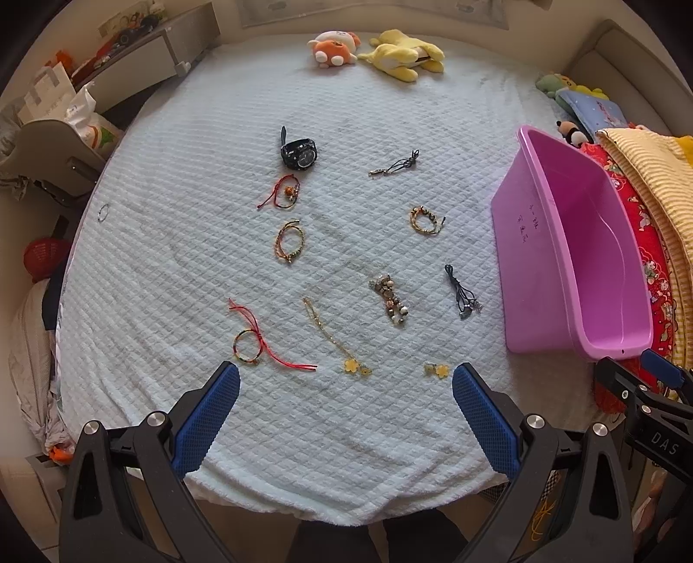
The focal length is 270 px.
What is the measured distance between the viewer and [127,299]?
38.7cm

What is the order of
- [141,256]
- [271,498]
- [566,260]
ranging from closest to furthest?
[566,260]
[271,498]
[141,256]

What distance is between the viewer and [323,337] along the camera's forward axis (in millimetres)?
381

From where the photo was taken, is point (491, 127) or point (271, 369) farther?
point (491, 127)

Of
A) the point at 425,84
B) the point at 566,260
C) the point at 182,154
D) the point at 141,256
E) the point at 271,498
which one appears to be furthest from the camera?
the point at 425,84

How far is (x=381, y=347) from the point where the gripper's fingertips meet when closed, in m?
0.253

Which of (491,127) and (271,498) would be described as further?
(491,127)

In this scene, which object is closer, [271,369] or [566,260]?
[566,260]

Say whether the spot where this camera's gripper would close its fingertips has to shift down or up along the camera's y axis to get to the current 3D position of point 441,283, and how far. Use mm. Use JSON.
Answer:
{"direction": "up", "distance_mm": 44}

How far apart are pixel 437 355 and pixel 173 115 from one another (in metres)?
0.921

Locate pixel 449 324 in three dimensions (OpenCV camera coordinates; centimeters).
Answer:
(15.6, 5.2, 38.4)

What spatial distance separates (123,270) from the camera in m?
0.405

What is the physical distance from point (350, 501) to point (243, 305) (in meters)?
0.343

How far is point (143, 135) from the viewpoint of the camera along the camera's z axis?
0.518 m

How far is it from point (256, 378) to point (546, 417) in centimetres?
49.9

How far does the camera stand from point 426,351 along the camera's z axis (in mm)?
376

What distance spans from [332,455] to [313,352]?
0.510 feet

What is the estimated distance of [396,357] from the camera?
0.372 metres

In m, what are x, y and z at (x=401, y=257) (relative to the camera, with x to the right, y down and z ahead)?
(0.087, -0.052, 0.417)

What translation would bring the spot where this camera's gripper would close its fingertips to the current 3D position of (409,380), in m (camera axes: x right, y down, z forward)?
(0.091, 0.097, 0.232)

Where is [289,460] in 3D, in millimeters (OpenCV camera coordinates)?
(-83, 247, 322)

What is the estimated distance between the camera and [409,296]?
0.398 m

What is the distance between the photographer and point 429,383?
1.187 ft

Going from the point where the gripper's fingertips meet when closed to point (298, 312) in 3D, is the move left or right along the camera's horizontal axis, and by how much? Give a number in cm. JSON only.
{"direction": "left", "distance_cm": 7.2}

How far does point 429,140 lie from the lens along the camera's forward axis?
501mm

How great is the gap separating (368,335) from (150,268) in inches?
16.58

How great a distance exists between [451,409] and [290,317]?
0.913 feet
